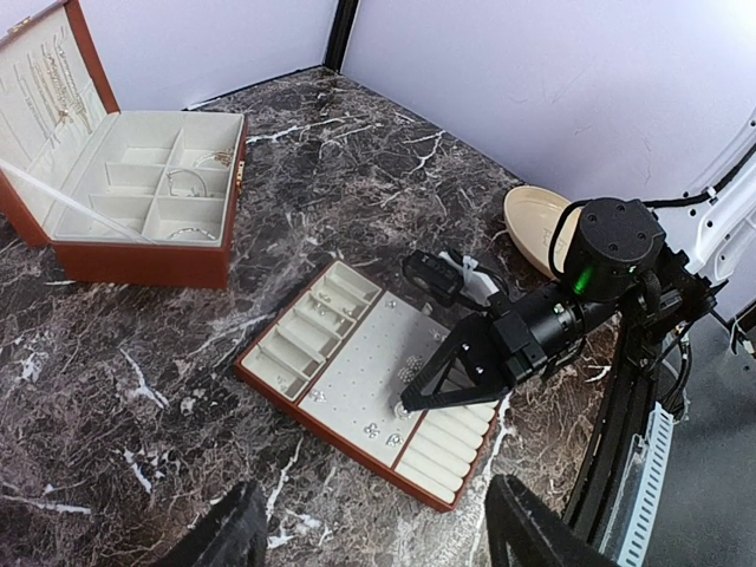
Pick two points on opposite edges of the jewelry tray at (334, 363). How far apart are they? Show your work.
Actual span: about 21.1 cm
Opposite edges: (280, 315), (481, 447)
Apparent span = sqrt((481 - 280)^2 + (447 - 315)^2) = 240 px
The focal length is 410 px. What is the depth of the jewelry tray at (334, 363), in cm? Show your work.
Depth = focal length * actual span / apparent span = 410 * 21.1 / 240 = 36.0 cm
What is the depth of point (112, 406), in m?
0.280
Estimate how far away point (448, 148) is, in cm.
65.1
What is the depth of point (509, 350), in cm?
26.7
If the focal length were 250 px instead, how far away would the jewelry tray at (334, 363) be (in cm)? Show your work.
Depth = focal length * actual span / apparent span = 250 * 21.1 / 240 = 22.0 cm
